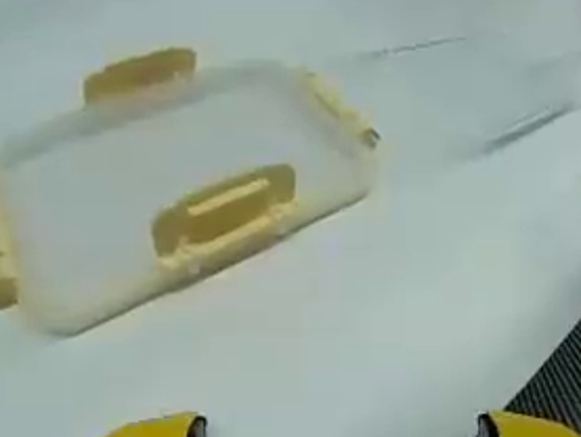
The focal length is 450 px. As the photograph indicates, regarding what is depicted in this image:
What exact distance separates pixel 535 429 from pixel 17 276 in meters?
0.18

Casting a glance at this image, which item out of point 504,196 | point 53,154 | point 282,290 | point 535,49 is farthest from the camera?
point 535,49

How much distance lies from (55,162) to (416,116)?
0.682ft

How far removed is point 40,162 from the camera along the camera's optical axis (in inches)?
7.65

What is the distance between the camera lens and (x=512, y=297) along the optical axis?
18.7 centimetres

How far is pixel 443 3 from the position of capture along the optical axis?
0.41 meters

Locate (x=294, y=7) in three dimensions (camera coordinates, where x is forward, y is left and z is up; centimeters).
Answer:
(33.4, 0.1, 17.0)

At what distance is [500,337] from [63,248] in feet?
0.62

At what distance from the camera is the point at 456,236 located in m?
0.20

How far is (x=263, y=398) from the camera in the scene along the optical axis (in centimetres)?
14.5

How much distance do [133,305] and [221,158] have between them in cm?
8.5

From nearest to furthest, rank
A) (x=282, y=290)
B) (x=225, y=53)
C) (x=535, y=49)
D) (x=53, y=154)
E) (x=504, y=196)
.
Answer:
(x=282, y=290) → (x=53, y=154) → (x=504, y=196) → (x=225, y=53) → (x=535, y=49)

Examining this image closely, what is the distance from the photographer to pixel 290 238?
191 millimetres

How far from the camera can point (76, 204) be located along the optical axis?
0.600ft

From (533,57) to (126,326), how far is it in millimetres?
422

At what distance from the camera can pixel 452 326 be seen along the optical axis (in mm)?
173

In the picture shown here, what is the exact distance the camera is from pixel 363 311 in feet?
0.57

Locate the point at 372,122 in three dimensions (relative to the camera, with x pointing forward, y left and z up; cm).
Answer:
(25.1, -4.7, 5.5)

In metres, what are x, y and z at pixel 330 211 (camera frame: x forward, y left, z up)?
(0.203, -0.018, 0.003)

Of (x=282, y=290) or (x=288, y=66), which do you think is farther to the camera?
(x=288, y=66)

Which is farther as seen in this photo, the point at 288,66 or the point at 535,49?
the point at 535,49

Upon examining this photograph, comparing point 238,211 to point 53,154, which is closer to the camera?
point 238,211

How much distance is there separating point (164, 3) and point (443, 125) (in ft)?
0.76
